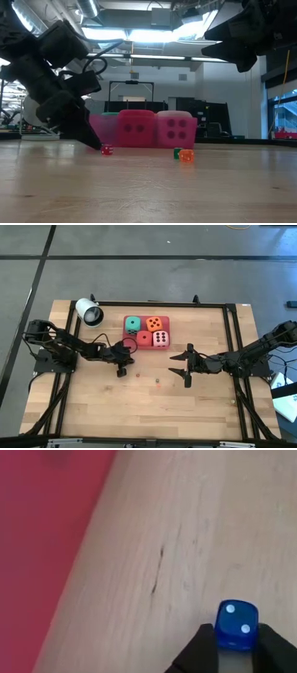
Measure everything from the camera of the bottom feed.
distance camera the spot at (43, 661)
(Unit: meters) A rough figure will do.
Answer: 0.11 m
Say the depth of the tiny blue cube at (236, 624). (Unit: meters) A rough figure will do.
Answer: 0.09 m
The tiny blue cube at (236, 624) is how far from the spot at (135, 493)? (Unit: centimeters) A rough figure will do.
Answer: 8 cm
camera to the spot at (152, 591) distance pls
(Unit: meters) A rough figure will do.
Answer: 0.12 m
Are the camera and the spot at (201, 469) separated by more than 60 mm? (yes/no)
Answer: yes
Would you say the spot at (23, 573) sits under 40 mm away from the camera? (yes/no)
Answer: no
